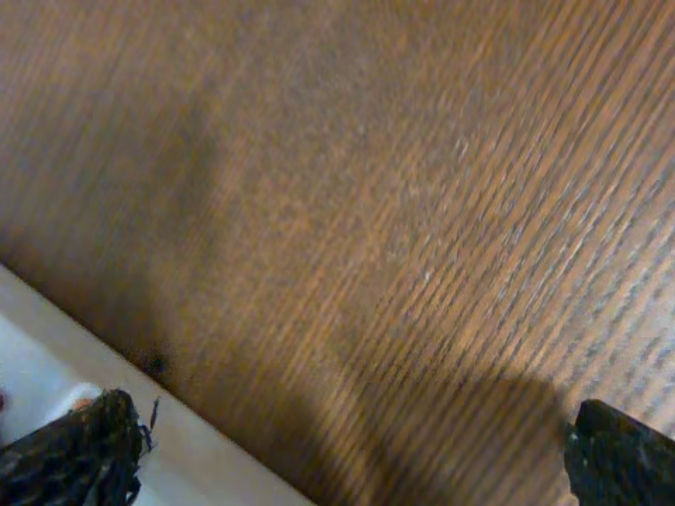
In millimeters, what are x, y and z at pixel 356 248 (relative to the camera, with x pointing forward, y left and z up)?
(114, -5, 1)

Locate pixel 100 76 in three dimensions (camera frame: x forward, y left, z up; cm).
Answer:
(13.8, 7.0, 5.2)

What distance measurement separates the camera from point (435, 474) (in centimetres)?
10.6

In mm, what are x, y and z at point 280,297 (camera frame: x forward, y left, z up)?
(118, 14, -11)

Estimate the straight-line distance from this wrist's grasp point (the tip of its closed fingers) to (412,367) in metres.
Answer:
0.021

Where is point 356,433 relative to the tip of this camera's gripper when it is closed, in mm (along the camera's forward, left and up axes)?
(17, 0, -10)

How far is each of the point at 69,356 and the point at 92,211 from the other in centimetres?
4.3

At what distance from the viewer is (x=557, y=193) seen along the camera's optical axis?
103mm

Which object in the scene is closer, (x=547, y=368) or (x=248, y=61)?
(x=547, y=368)

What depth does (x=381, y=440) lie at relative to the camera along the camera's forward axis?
0.110 m

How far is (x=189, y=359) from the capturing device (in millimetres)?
124

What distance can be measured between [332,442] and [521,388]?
0.047 m

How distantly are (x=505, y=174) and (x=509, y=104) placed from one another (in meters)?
0.017

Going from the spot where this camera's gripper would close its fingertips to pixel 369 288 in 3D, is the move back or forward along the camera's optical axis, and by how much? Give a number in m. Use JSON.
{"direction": "forward", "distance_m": 0.018}

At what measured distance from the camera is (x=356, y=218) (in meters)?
0.114

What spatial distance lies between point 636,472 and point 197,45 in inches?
5.56

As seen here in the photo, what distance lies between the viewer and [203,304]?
0.407ft

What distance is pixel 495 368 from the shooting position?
0.342ft

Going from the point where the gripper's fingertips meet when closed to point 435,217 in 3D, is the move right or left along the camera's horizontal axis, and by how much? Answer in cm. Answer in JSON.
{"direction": "right", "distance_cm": 1.9}

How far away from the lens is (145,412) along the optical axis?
0.361 ft

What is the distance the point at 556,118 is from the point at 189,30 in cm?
10.2

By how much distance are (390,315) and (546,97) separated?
0.064 metres

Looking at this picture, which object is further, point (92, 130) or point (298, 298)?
point (92, 130)

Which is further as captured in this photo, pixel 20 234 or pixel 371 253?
pixel 20 234

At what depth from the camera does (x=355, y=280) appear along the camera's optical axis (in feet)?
0.373
